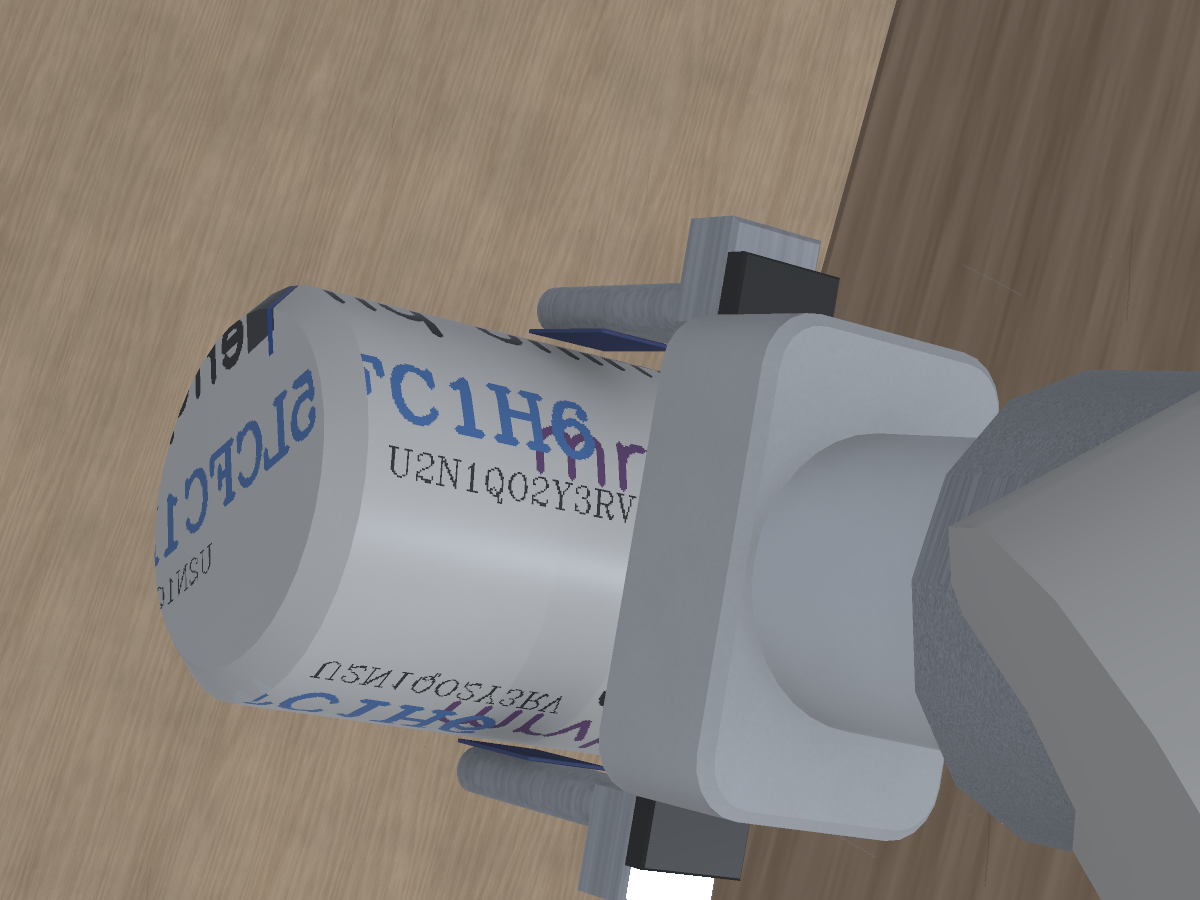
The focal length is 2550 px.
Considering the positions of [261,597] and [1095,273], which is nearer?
[261,597]

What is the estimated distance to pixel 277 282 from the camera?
1.668 metres

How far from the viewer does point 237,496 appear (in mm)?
498

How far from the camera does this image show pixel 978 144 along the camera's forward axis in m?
0.880

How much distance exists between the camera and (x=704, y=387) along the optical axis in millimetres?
436

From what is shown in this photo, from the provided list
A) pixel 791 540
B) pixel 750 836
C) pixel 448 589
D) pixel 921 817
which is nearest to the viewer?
pixel 791 540

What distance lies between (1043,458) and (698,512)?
0.087 meters

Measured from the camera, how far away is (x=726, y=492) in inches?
16.75

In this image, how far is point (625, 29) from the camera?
169.7 cm

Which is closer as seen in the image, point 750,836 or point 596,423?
point 596,423

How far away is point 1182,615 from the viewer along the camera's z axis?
0.290 meters

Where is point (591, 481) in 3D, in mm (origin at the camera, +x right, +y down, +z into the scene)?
(-2, 6, 498)

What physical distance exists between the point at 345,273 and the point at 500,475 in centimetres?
119.7

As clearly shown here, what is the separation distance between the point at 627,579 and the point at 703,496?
0.024 meters

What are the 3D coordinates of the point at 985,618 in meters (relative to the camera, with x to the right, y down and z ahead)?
(0.052, 0.023, 0.343)

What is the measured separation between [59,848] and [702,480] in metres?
1.237

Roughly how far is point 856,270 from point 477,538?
1.356 feet

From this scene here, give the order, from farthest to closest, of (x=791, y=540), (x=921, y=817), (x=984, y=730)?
(x=921, y=817), (x=791, y=540), (x=984, y=730)

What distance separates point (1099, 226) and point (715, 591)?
0.484 m

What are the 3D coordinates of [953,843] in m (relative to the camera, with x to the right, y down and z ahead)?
(0.115, 0.128, 0.828)

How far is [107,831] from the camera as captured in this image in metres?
1.593

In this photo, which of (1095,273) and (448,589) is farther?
(1095,273)

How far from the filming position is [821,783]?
1.414 ft
